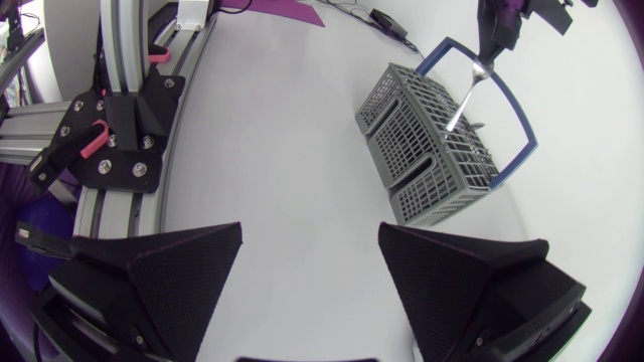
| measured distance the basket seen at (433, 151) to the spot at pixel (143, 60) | 311 millimetres. |
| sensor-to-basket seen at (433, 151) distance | 248 millimetres. |
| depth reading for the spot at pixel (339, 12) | 844 millimetres. |
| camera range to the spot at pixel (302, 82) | 392 millimetres. |
